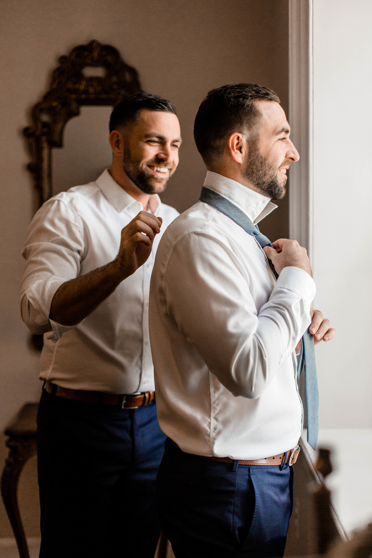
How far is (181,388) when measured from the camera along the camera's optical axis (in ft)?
3.00

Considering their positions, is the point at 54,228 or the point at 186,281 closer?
the point at 186,281

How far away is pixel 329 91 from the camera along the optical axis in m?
1.46

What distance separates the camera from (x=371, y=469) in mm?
1369

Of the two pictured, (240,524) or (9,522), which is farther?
(9,522)

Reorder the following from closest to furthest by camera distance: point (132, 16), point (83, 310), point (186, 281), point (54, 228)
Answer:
point (186, 281) → point (83, 310) → point (54, 228) → point (132, 16)

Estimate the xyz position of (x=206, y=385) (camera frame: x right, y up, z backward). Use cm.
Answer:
(4, -22, -90)

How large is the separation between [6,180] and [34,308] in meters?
1.31

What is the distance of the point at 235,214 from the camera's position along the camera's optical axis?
978 mm

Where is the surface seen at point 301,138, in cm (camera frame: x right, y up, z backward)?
(40, 49, -152)

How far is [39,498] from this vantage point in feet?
5.21

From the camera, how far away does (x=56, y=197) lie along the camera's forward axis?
146cm

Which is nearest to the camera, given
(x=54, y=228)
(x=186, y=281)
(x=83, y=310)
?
(x=186, y=281)

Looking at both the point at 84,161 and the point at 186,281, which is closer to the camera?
the point at 186,281

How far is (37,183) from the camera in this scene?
223cm

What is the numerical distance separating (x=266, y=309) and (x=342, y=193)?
2.68 feet

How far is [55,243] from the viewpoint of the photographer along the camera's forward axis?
1338mm

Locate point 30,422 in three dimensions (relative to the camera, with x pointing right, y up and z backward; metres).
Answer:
(-0.72, -0.66, -2.01)

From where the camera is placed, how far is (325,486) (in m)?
1.42

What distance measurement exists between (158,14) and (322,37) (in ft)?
3.59

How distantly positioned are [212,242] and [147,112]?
855 millimetres

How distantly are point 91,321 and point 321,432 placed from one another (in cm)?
91

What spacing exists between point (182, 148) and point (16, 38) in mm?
989
